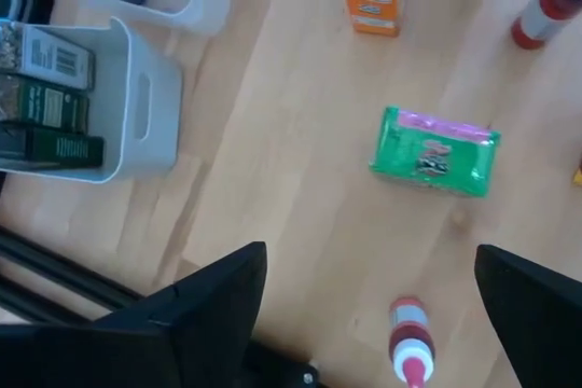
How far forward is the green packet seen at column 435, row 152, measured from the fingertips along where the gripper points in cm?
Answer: 10.3
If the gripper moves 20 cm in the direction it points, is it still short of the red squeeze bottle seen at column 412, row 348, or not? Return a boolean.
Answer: False
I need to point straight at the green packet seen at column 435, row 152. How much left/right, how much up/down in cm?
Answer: right: 4.7, up: 1.1
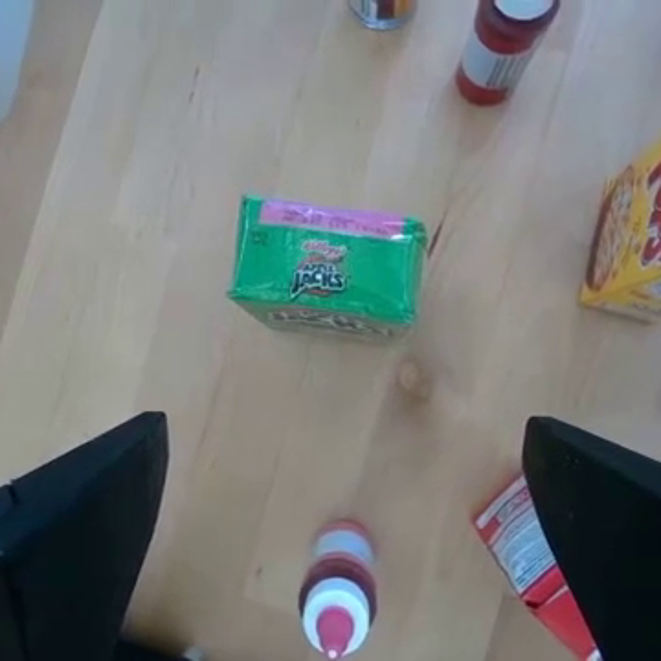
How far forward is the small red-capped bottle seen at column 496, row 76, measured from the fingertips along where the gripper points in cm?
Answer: 23.6
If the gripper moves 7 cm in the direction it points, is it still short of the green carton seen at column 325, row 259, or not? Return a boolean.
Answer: True
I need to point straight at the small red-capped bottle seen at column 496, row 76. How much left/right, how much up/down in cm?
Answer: right: 9.6, up: 7.8
